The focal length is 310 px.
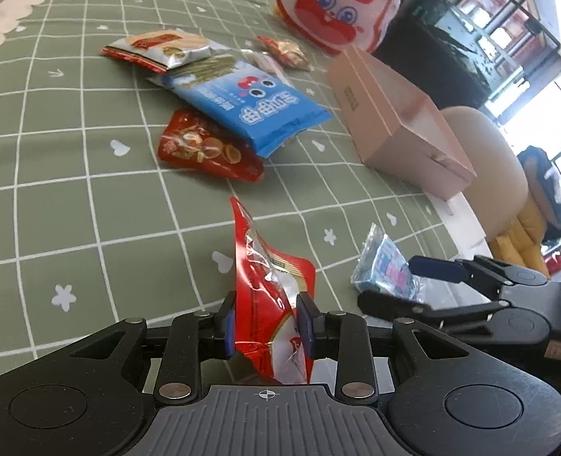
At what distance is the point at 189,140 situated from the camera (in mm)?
208

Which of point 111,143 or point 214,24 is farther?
point 214,24

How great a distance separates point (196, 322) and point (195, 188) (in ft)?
0.439

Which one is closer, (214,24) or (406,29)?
(214,24)

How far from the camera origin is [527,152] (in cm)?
168.1

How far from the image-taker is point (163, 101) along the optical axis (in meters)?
0.237

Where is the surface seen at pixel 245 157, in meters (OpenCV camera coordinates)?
(-0.026, -0.053, 0.229)

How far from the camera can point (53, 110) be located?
0.174 meters

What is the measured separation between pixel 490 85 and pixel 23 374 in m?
2.408

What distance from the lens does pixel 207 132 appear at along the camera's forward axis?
223 mm

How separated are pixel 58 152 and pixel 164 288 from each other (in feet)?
0.388

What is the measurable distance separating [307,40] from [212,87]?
35.7cm

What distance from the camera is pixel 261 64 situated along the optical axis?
342 millimetres

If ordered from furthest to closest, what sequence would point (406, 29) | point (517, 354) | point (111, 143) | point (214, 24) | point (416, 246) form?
point (406, 29) → point (214, 24) → point (416, 246) → point (111, 143) → point (517, 354)

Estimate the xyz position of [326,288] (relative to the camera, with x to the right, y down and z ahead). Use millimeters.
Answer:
(34, 45, 228)

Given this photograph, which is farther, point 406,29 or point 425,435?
point 406,29

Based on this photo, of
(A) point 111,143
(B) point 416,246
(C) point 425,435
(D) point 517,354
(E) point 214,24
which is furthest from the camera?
(E) point 214,24

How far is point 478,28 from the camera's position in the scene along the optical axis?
5.315ft

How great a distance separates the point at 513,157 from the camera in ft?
2.217

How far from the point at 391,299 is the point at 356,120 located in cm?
25.0

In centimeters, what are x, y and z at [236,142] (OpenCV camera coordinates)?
(-3.4, -6.6, 23.2)

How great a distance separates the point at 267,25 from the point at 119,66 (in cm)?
32.1

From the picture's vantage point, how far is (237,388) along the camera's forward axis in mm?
62
